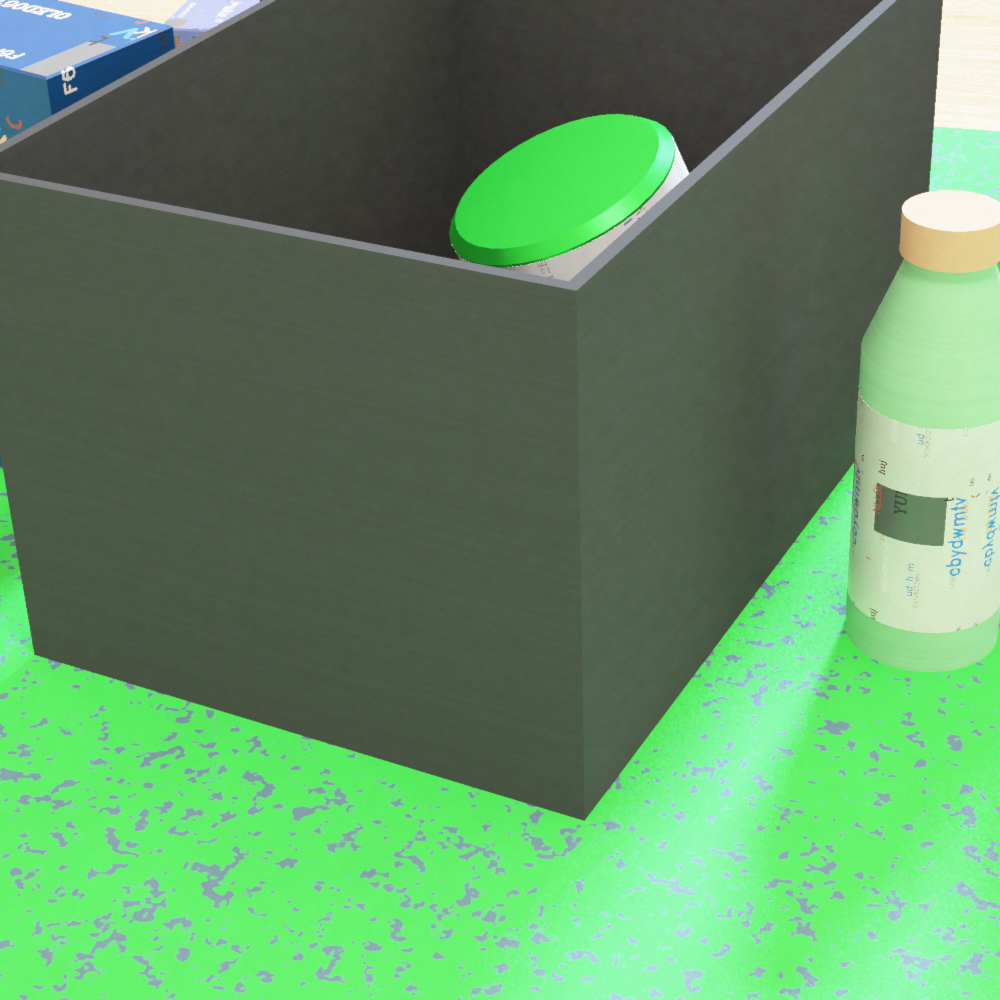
[request] How far is the spot at pixel [84, 581] from where the picture was taken (cm)?
[reply] 69.7 centimetres
[request] need distance the bottle at [930, 446] to the spot at pixel [411, 33]
Answer in cm.
[reply] 30.0 centimetres
[request] Could you check if the bottle at [930, 446] is closer to the camera than 52 centimetres? (Y/N)
[reply] N
[request] The spot at pixel [797, 899] and the spot at pixel [490, 260]: which one is nearer to the camera?
[reply] the spot at pixel [797, 899]
[request] How distant is the spot at pixel [40, 123] from the spot at pixel [195, 331] (cm)?
[reply] 9.6 centimetres
